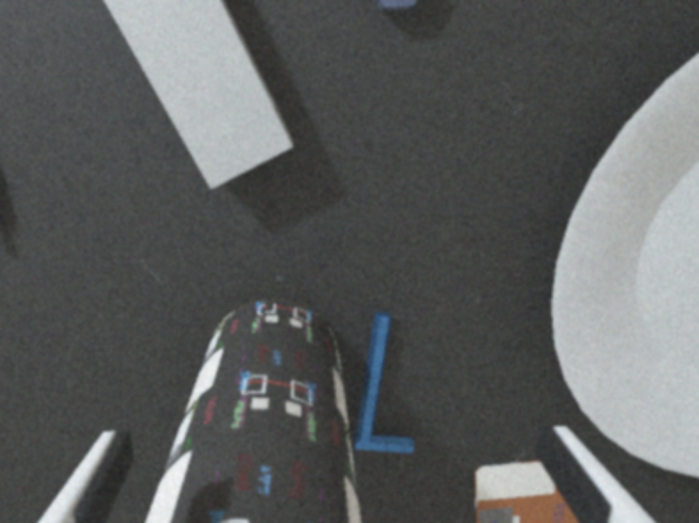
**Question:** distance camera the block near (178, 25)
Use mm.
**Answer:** 154 mm

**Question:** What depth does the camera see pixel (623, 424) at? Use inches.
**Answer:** 8.4 in

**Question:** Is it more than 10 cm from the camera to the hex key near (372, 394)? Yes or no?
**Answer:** yes

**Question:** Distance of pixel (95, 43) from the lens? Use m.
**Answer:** 0.168 m

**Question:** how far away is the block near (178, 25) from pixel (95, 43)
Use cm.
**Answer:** 3.7 cm

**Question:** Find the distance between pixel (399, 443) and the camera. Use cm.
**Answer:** 22.4 cm

